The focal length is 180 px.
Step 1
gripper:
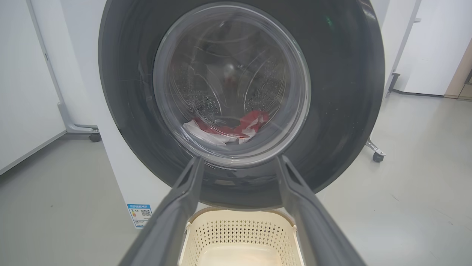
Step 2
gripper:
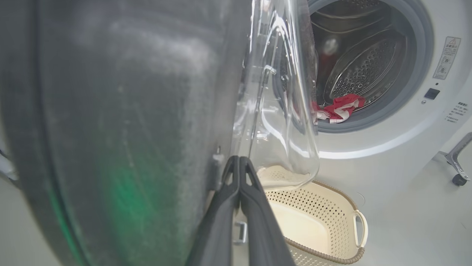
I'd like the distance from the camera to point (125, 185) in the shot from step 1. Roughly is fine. 0.46 m
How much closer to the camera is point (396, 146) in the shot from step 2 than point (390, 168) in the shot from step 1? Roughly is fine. 0.63 m
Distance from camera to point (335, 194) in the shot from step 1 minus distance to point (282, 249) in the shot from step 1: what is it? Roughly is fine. 0.36 m
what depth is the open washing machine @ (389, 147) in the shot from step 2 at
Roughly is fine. 0.42 m
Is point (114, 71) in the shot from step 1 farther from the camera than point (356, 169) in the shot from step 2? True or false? false
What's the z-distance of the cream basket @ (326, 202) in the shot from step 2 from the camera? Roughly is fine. 0.50 m
